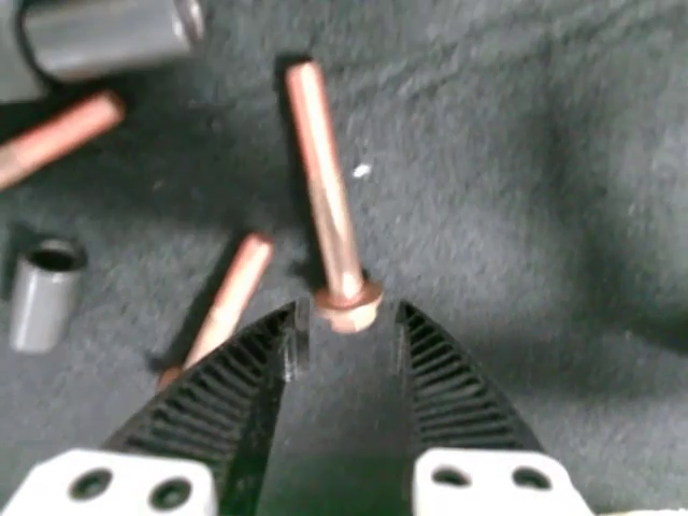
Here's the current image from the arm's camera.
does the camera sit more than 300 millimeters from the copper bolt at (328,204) no
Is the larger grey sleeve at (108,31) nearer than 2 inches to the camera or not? no
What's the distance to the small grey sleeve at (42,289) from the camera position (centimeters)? 14.0 centimeters
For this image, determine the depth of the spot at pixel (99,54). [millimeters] 111 millimeters
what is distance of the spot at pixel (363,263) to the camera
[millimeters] 140 millimeters
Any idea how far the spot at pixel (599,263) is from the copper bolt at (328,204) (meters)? 0.076 meters
